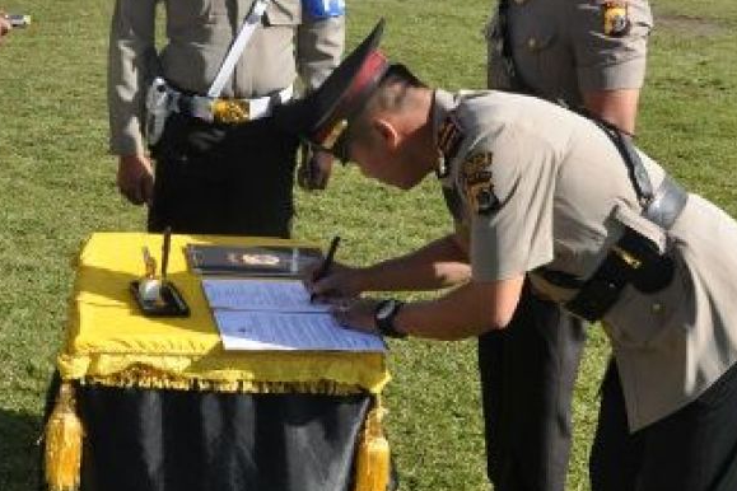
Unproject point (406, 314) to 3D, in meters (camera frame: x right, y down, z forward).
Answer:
(0.08, 0.15, 2.89)

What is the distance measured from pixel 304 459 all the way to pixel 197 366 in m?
0.32

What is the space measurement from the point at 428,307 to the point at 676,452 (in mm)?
616

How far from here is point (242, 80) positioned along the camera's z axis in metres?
4.03

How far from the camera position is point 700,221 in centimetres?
288

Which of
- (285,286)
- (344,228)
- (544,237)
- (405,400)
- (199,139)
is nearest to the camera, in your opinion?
(544,237)

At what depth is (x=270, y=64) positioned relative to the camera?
4070mm

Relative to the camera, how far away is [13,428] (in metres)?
4.68

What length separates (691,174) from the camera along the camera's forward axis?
30.3ft

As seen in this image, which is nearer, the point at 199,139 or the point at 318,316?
the point at 318,316

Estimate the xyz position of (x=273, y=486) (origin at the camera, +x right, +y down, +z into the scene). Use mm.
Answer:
(-206, 516, 2911)

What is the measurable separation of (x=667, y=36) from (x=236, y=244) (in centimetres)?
1400

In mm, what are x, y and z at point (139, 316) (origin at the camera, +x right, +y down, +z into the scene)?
(-503, 155, 2951)

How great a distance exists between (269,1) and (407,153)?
147cm

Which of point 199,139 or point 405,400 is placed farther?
point 405,400

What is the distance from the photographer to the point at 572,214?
2742 millimetres

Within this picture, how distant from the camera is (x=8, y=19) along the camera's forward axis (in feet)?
12.3

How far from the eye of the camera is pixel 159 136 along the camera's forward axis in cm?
407

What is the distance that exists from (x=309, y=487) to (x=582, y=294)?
0.71 metres

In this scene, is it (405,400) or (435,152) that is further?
(405,400)

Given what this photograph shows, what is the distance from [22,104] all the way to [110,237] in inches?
278

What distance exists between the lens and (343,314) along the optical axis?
117 inches

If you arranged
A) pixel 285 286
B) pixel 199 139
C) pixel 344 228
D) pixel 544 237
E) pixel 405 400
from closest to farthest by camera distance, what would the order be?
pixel 544 237 < pixel 285 286 < pixel 199 139 < pixel 405 400 < pixel 344 228
